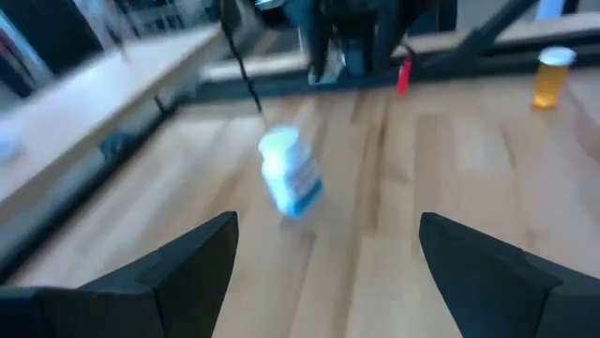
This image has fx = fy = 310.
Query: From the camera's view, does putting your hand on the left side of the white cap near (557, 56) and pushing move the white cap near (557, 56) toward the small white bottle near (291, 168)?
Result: No
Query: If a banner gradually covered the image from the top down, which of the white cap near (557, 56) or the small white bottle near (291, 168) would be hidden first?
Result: The white cap
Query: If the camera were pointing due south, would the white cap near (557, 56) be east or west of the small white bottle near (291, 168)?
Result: West
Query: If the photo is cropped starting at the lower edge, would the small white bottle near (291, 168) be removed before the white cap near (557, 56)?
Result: Yes
